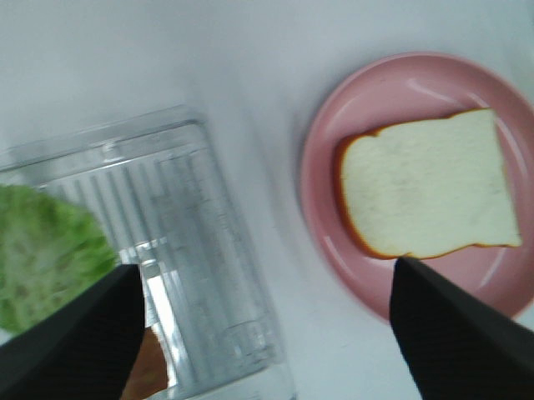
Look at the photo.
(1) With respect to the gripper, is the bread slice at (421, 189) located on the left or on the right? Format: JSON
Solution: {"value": "right"}
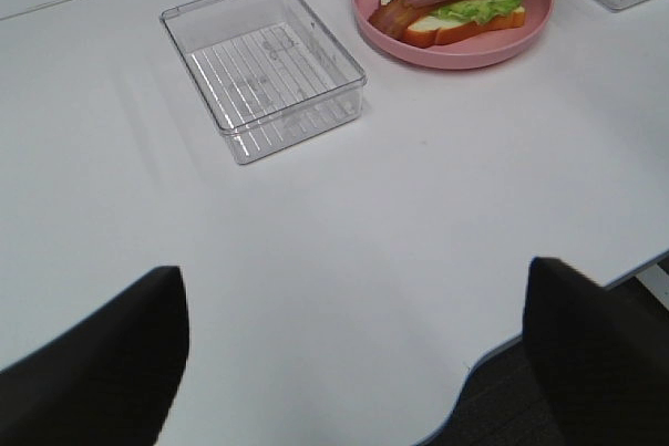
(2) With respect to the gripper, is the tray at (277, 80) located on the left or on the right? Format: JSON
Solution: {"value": "left"}
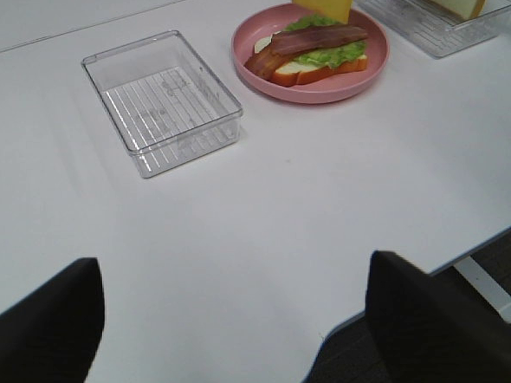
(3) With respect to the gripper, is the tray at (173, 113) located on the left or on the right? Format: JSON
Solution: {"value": "left"}
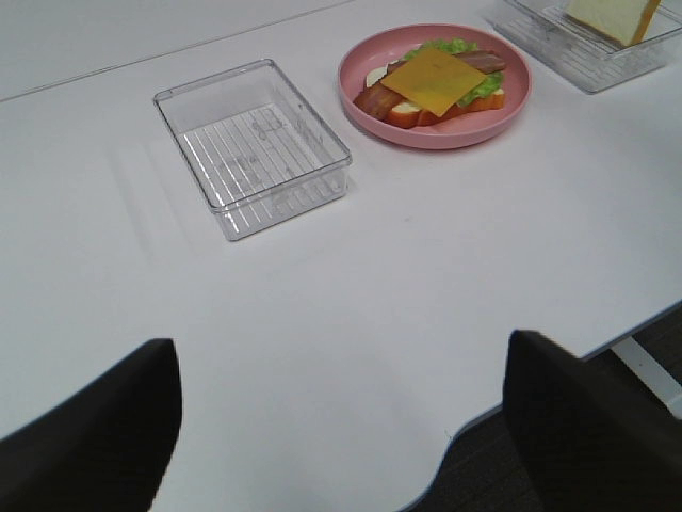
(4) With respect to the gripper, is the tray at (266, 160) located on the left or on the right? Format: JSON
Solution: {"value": "left"}
